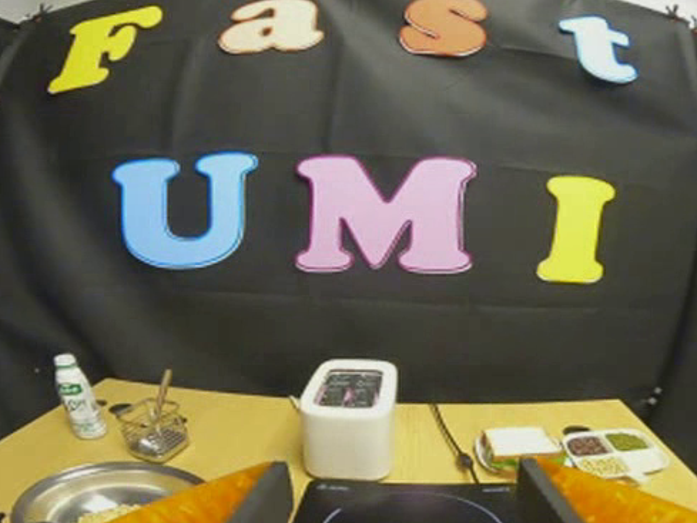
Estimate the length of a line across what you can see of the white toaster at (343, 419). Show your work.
Actual span ≈ 11.7 cm
Endpoints: (302, 419), (392, 419)
Span in the image = 392 − 302 = 90 px
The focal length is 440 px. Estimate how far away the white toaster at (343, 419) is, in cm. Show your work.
Distance from the camera = focal length × actual span / span in the image = 440 × 11.7 / 90 = 57.2 cm
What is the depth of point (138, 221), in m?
0.794
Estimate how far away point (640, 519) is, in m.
0.088
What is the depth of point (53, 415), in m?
0.656
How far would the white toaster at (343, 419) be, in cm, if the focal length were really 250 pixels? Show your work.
Distance from the camera = focal length × actual span / span in the image = 250 × 11.7 / 90 = 32.5 cm
